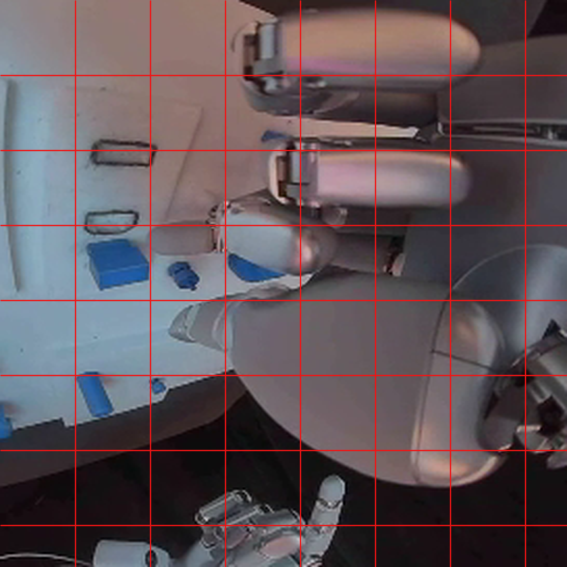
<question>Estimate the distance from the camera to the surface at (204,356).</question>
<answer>~29.9 cm</answer>
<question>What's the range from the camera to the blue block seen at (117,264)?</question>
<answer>~12.9 cm</answer>
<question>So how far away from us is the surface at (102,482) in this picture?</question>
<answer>~68.0 cm</answer>
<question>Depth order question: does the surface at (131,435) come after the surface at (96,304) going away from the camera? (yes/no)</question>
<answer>yes</answer>
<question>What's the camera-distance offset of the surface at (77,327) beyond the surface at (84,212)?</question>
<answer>~6.1 cm</answer>
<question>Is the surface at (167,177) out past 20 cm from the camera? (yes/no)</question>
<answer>no</answer>
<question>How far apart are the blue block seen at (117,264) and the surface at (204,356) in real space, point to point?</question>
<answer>~19.2 cm</answer>
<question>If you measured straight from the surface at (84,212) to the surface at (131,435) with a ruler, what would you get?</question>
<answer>~44.7 cm</answer>
